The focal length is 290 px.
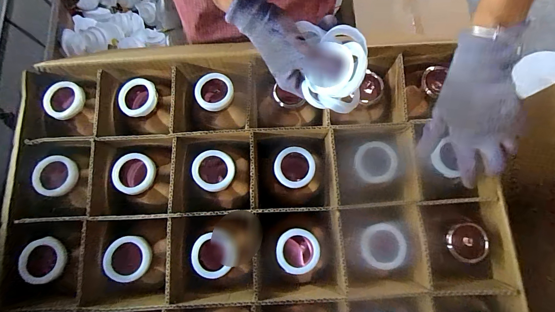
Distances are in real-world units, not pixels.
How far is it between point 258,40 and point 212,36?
1.061 ft

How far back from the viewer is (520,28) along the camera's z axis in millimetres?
280

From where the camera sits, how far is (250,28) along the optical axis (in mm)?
314

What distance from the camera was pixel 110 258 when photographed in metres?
0.373

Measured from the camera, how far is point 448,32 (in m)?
1.178

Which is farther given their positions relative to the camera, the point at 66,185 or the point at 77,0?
the point at 77,0

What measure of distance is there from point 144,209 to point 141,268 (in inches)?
4.23

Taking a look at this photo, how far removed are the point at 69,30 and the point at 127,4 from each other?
0.228 m

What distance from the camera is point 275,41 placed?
1.037 feet

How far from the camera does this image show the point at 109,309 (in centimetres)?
36.9

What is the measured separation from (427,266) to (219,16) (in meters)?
0.565

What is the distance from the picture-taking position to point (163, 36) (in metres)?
0.969

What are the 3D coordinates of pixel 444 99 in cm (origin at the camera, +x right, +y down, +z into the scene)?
(19.6, -6.6, 33.6)

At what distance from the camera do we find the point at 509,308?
0.378m

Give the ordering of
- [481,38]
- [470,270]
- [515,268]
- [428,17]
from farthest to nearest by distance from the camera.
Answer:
[428,17]
[470,270]
[515,268]
[481,38]

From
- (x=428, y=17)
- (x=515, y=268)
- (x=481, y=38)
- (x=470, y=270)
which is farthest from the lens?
(x=428, y=17)

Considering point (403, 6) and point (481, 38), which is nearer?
point (481, 38)

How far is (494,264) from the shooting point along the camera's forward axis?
0.405 meters

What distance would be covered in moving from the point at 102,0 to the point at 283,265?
43.33 inches

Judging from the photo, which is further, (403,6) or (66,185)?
(403,6)

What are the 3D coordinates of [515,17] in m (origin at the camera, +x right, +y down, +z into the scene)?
(0.227, -0.132, 0.273)

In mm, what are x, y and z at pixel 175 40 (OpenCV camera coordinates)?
(-329, -371, 925)

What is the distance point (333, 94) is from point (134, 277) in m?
0.337
